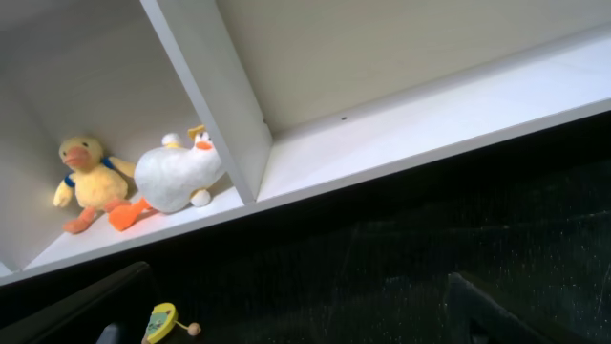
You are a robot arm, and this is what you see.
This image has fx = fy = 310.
[INFO] tool tip to the yellow duck at column 98, row 184 along axis: 289 millimetres
[INFO] L/R of the yellow duck at column 98, row 184 w.r.t. gripper: left
